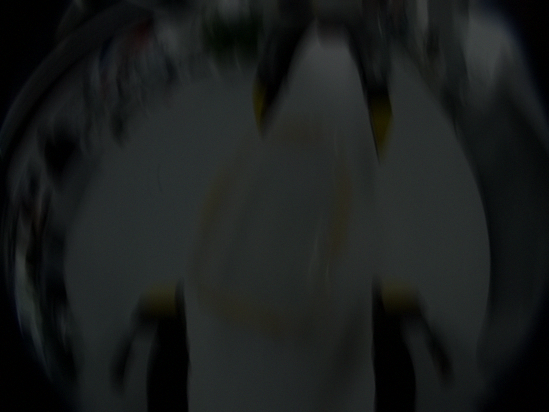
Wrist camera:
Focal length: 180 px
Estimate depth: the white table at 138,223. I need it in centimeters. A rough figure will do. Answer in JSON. {"result_cm": 26}
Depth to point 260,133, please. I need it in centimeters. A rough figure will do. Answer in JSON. {"result_cm": 29}
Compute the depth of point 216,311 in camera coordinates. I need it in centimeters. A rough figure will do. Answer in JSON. {"result_cm": 17}
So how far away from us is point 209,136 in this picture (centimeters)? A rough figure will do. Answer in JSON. {"result_cm": 32}
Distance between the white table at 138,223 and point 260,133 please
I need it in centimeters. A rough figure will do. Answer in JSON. {"result_cm": 28}
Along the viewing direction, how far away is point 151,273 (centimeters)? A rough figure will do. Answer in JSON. {"result_cm": 21}
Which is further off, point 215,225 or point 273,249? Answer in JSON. {"result": "point 215,225"}
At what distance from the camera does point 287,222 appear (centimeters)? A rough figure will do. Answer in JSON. {"result_cm": 21}
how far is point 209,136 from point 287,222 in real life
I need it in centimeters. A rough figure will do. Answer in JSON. {"result_cm": 25}
